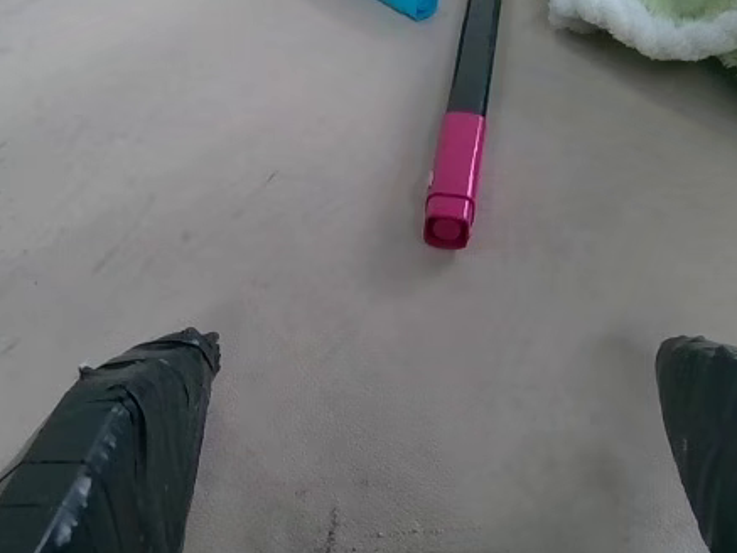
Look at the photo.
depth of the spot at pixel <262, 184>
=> 14.1 cm
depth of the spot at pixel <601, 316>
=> 12.1 cm
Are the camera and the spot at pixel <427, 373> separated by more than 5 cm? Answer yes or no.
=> yes
